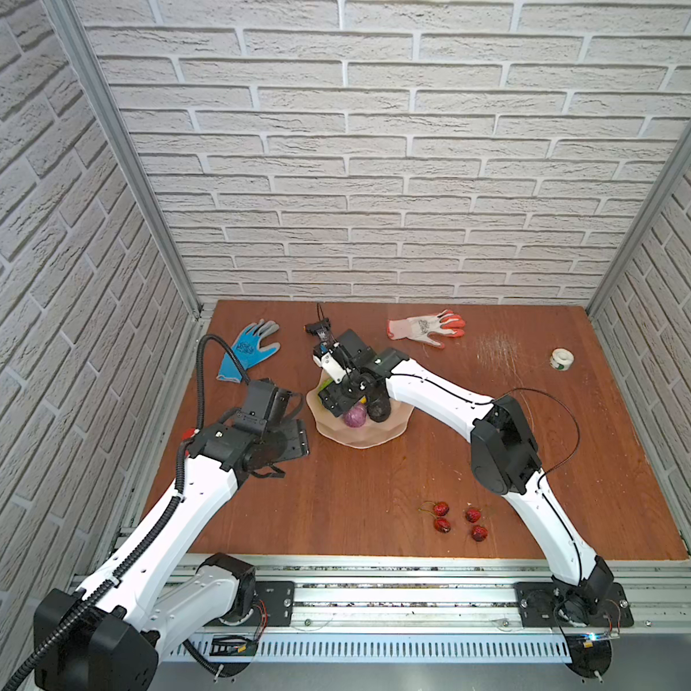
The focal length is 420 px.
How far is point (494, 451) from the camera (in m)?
0.583
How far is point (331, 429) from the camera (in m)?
0.949
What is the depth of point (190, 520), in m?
0.470
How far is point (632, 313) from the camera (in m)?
1.114
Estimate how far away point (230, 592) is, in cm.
62.7
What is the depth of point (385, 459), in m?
0.940
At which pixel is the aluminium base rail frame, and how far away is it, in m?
(383, 610), 0.755 m
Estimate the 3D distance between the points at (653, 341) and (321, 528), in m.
0.896
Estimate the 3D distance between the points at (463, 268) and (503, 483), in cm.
72.4
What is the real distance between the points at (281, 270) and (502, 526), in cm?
85.8
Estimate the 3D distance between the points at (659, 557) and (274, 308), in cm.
109.3
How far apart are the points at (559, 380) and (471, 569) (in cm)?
53.1
